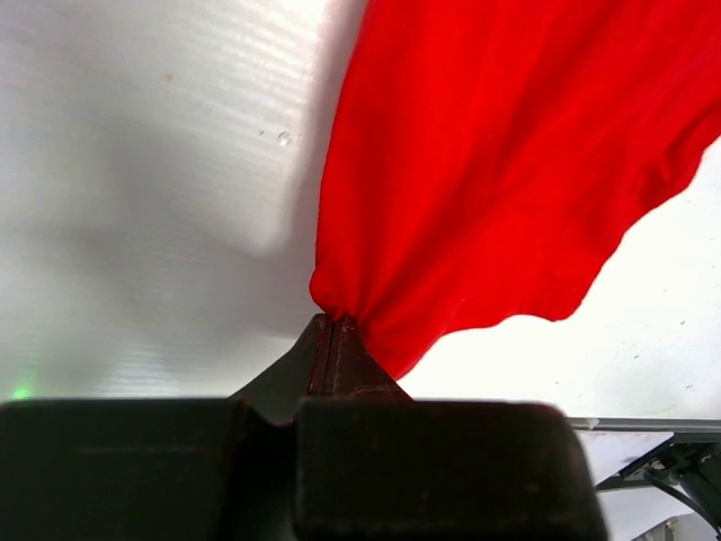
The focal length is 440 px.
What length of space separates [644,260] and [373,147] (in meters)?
0.172

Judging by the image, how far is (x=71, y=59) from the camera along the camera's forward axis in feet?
0.342

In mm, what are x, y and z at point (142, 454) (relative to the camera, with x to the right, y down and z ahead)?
(-15, 13, 32)

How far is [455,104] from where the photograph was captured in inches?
5.32

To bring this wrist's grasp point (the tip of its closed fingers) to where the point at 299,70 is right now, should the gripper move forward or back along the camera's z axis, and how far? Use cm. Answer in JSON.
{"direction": "back", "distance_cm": 2.9}

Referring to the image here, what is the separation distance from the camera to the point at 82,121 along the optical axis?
11.3cm

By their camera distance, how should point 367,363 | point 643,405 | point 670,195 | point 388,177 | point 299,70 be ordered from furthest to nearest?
point 643,405 > point 670,195 > point 388,177 > point 299,70 > point 367,363

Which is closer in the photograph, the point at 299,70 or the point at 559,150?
the point at 299,70

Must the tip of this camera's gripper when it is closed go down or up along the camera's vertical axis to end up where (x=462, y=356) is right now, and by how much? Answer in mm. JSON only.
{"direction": "down", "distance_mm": 27}

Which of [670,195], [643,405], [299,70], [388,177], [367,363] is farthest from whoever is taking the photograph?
[643,405]

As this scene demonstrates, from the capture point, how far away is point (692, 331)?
29.4 cm

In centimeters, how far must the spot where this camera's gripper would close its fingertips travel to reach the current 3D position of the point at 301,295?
2.9

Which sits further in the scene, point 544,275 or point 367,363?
point 544,275

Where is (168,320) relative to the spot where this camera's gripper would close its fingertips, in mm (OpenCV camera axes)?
(-63, 0, 14)

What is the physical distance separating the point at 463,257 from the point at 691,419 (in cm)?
39.9

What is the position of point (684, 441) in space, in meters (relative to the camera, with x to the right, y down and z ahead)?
(0.329, 0.165, 0.433)

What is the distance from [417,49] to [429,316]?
99 mm

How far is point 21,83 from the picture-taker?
4.12 inches

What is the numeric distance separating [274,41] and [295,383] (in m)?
0.087

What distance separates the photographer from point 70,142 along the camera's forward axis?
0.116 m

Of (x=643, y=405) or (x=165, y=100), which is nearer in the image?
(x=165, y=100)

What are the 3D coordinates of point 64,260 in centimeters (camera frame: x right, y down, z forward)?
(-8.9, -0.4, 13.6)

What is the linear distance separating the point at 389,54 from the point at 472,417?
11.2 cm

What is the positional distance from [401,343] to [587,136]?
0.342 ft

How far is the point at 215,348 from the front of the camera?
0.179 m

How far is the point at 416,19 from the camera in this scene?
11.6 centimetres

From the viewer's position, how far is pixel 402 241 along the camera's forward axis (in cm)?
15.5
